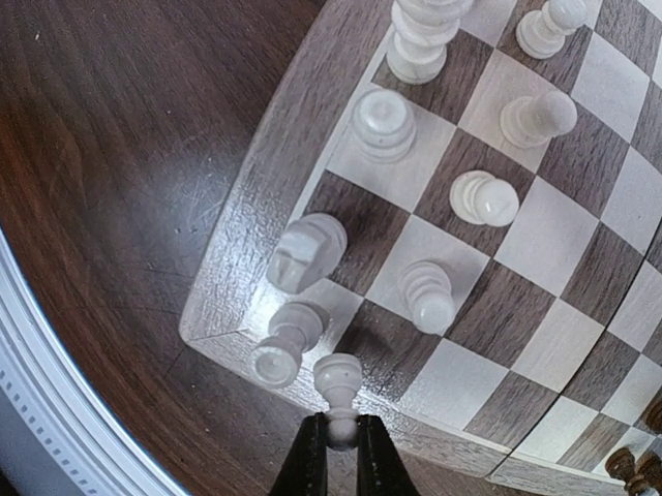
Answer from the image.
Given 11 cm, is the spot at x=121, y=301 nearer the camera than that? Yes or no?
no

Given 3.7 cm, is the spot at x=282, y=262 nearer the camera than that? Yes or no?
no

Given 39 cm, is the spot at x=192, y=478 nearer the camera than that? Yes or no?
yes

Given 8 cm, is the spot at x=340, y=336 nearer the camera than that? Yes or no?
no

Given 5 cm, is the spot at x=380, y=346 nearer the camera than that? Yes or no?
no

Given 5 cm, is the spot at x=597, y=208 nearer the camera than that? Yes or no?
no

